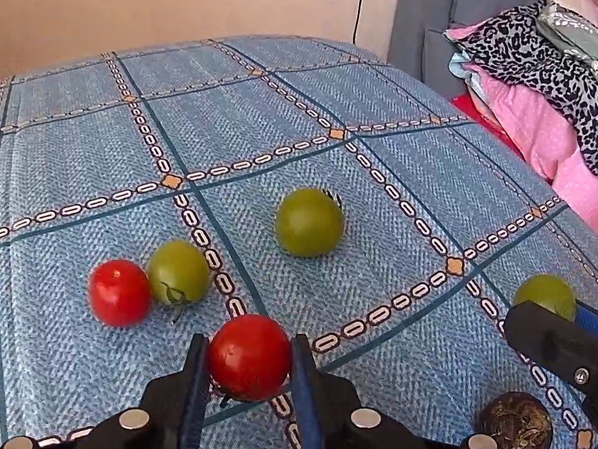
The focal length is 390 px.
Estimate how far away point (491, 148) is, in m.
0.299
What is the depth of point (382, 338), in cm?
17.0
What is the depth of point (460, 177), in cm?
26.1
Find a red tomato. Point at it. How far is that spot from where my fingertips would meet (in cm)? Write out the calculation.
Where the fingertips would meet: at (245, 352), depth ≈ 13.1 cm
Red tomato: at (249, 365), depth ≈ 10.9 cm
Forward = object depth − fingertip depth = 10.9 − 13.1 = -2.2 cm
Right of the fingertips ≈ 0.1 cm
Down from the fingertips ≈ -0.2 cm
Total distance = √(forward² + right² + down²) = √((-2.2)² + 0.1² + (-0.2)²) = 2.2 cm
